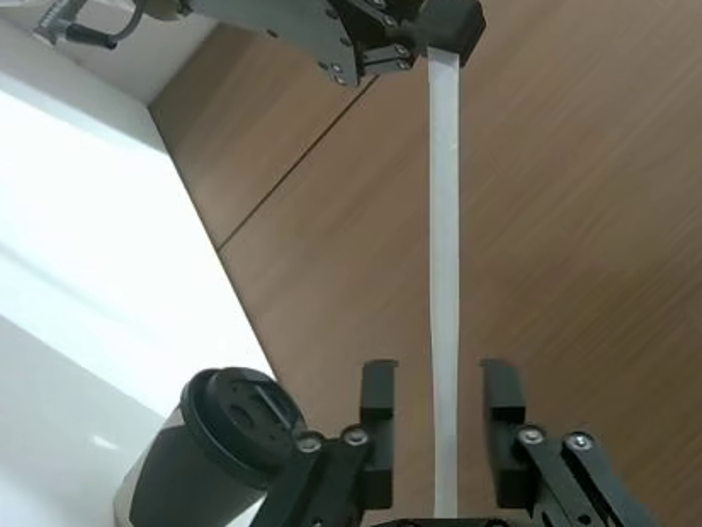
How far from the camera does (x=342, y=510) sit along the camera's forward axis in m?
0.133

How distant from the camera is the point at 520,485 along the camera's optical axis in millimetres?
147

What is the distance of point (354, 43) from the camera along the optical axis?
0.832 feet

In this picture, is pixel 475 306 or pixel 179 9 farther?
pixel 475 306

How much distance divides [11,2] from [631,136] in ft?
1.497

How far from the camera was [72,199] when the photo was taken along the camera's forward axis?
0.676 m

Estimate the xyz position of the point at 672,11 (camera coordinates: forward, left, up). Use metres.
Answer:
(0.550, -0.279, 0.219)

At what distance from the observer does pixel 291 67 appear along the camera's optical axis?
860 millimetres

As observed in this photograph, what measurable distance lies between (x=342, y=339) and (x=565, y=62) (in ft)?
1.128

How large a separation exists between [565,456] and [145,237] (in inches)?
25.58

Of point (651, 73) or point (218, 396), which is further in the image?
point (651, 73)

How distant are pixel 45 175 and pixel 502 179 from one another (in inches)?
17.52

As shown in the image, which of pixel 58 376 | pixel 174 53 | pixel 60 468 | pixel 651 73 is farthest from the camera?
pixel 174 53

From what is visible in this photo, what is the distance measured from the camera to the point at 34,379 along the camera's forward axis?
46.6cm

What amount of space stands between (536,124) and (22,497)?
490 mm

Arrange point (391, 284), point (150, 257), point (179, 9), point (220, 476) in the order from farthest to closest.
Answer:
1. point (150, 257)
2. point (391, 284)
3. point (220, 476)
4. point (179, 9)

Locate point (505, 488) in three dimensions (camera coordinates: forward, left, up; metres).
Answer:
(0.149, -0.035, -0.050)

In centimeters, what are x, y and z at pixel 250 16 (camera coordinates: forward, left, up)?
(27.0, 4.1, 10.1)

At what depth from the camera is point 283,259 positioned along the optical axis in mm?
768

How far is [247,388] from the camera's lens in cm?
43.1

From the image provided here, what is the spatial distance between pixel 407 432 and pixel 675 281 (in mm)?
262

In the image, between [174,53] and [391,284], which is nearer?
[391,284]

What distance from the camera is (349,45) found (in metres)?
0.254
